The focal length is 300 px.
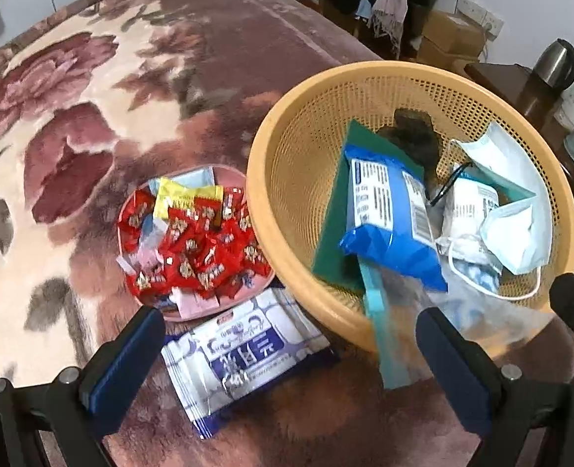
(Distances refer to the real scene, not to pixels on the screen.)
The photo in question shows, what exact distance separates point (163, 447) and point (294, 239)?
20.4cm

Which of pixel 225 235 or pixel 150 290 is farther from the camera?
pixel 225 235

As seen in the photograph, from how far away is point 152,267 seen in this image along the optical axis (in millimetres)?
250

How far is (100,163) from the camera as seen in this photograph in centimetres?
33.0

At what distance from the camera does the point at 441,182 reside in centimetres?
30.7

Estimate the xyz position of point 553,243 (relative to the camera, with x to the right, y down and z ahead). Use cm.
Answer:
(21.9, 1.0, 17.8)

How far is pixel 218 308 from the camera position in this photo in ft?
0.790

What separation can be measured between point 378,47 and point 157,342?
161.6cm

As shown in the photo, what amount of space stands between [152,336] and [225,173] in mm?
224

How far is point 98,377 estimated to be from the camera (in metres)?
0.064

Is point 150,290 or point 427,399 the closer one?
point 427,399

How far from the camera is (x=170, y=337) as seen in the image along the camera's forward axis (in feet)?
0.762

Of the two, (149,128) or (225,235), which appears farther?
(149,128)

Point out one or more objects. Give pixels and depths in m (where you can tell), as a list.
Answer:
- green cloth [335, 230]
- clear zip bag [399, 319]
- pink candy plate [191, 314]: 0.233 m
- orange mesh basket [290, 151]
- blue wipes pack [387, 210]: 0.181 m
- face mask [510, 220]: 0.207 m

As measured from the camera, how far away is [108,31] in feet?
1.761

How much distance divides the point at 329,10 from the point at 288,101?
161.7 cm

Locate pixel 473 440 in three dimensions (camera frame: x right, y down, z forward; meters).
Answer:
(0.147, 0.167, 0.168)

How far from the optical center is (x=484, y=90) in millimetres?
238
